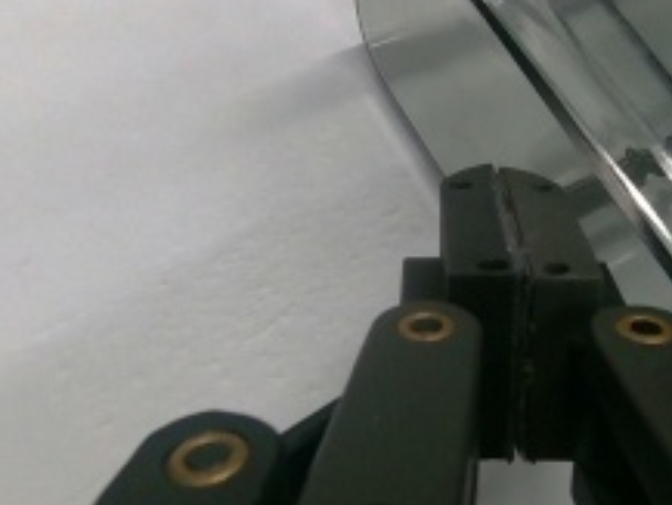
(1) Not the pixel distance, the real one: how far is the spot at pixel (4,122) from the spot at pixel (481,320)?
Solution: ~10.0 centimeters
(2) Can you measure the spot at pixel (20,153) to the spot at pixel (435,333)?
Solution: ~9.1 centimeters
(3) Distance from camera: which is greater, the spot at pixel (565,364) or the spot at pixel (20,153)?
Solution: the spot at pixel (20,153)
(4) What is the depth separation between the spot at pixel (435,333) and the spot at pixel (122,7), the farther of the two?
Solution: ~6.8 centimeters
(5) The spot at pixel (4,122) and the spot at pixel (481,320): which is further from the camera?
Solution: the spot at pixel (4,122)
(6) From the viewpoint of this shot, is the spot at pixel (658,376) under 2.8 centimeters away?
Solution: no
